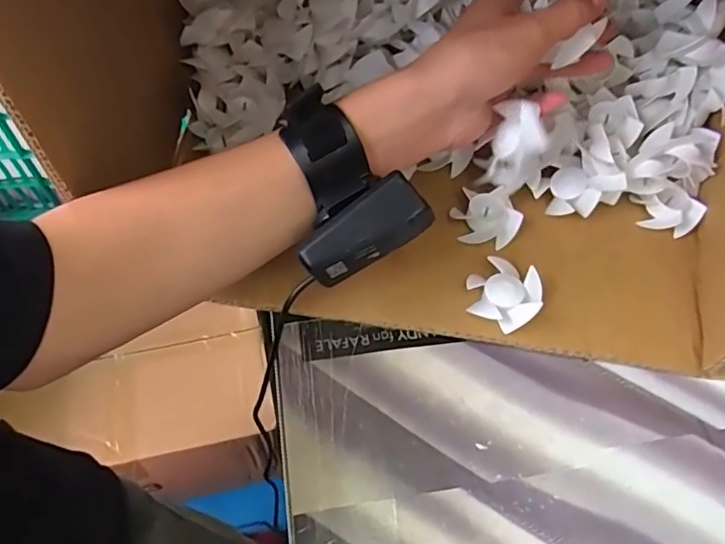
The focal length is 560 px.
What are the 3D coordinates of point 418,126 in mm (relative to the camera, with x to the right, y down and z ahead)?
(30, -79, 301)

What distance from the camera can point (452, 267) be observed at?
1.196ft

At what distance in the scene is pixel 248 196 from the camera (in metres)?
0.289

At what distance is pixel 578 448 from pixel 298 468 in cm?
15.8

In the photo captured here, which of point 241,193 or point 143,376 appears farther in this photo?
point 143,376

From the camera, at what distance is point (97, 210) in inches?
10.71

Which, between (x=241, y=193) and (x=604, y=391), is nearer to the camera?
(x=241, y=193)

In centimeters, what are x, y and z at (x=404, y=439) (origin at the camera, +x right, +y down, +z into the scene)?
(2.4, 9.5, 31.4)

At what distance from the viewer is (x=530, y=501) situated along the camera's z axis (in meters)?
0.299

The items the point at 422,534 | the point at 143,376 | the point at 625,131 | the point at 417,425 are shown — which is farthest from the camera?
the point at 143,376

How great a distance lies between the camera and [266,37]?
1.333 ft

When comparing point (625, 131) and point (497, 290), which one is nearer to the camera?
point (497, 290)

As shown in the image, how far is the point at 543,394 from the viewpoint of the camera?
1.091 ft

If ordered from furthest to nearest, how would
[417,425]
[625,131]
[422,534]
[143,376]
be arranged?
[143,376], [625,131], [417,425], [422,534]

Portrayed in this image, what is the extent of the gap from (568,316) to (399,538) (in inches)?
6.67

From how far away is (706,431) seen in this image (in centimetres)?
32.5

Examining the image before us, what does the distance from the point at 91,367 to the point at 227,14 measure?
0.598 metres

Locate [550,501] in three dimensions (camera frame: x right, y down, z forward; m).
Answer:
(0.102, 0.124, 0.300)

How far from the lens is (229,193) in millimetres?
285

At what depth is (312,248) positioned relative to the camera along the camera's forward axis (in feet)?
0.938

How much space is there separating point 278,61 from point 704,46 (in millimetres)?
293

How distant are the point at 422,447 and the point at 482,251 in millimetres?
134

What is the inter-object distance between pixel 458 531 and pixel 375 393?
0.085m
